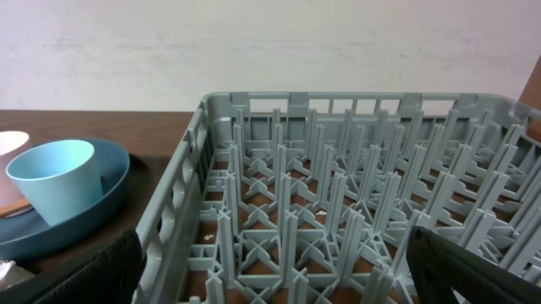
> Is the blue cup seen at (58,179) to your left, gripper-wise? Answer in JSON.
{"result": true}
> find the forward offset of the rack pegs seen at (339,203) from the fingertips along the approach axis
Report lengths in millimeters. Answer in JSON.
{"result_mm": 160}
> Checking alignment with the rack pegs seen at (339,203): does the arm go left or right? Answer in JSON.
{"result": "right"}
> Given the gripper's current pointing direction, how far ahead of the fingertips is the blue cup seen at (58,179)? Report lengths in millimeters. Answer in JSON.
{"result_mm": 154}
